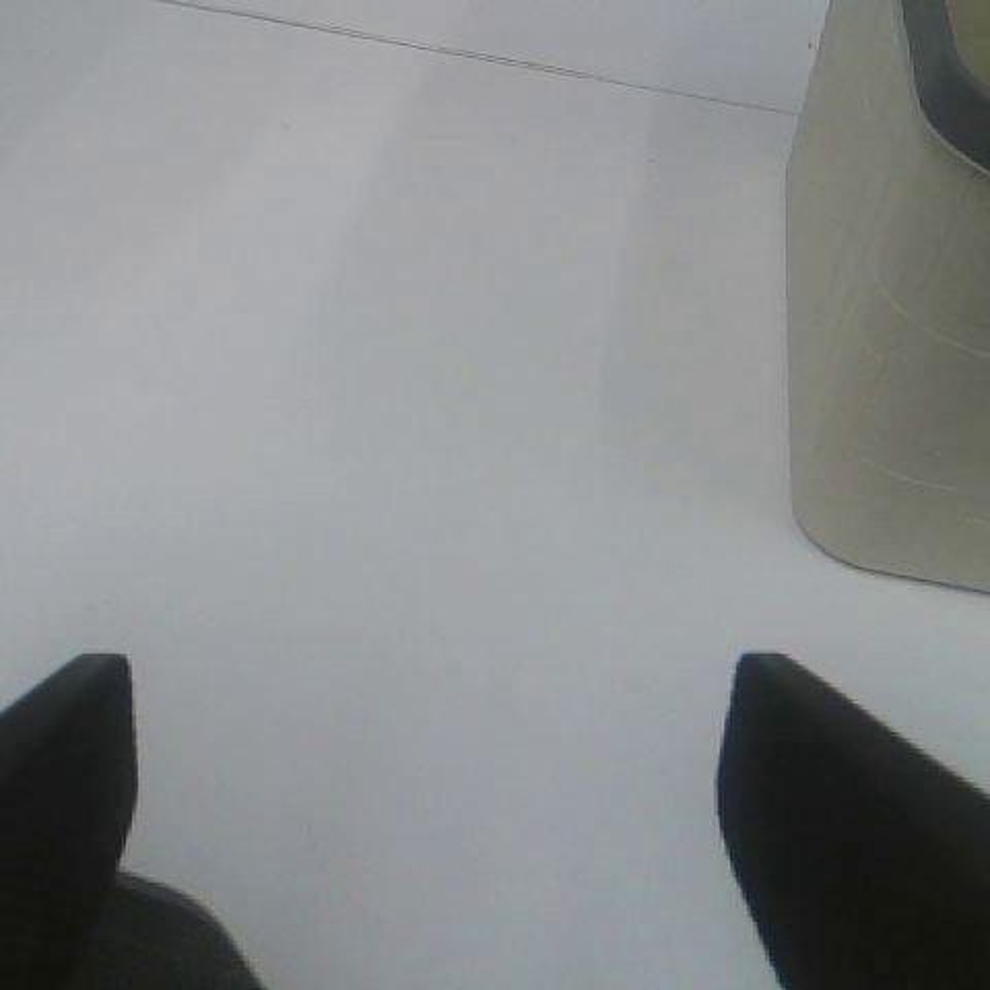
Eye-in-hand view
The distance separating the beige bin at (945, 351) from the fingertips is 0.28 meters.
